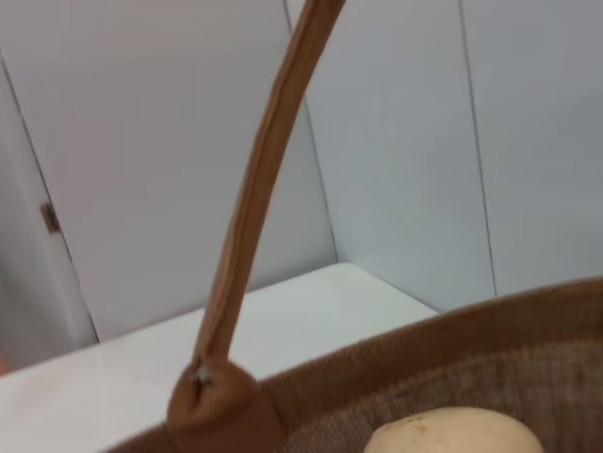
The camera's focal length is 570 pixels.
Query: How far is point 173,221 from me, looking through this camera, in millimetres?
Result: About 813 millimetres from the camera.
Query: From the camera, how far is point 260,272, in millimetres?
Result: About 903 millimetres from the camera.
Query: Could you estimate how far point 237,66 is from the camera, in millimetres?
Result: Close to 815 millimetres.
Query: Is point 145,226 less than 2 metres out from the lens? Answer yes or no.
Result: Yes
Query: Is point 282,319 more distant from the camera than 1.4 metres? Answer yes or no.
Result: No
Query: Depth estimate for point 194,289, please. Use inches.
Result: The camera is 33.2 inches from point 194,289.
